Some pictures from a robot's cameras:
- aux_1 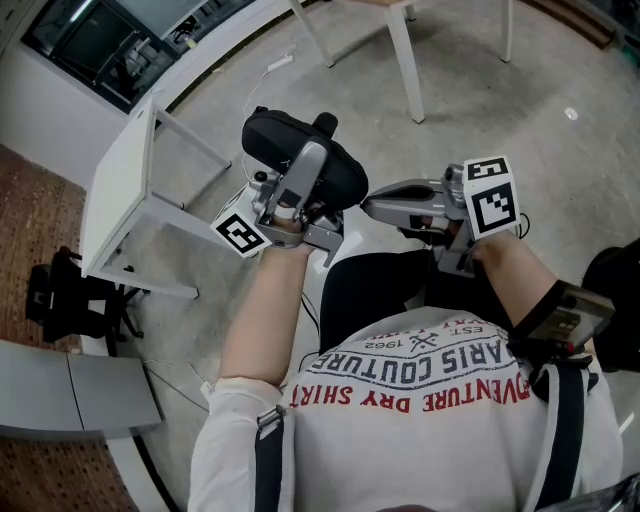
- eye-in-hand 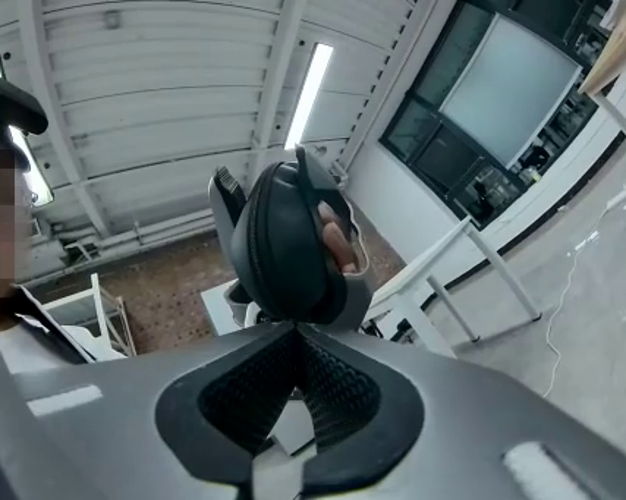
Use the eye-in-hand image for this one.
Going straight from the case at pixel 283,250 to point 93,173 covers 9.2 ft.
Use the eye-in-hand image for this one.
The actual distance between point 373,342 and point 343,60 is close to 10.3 ft.
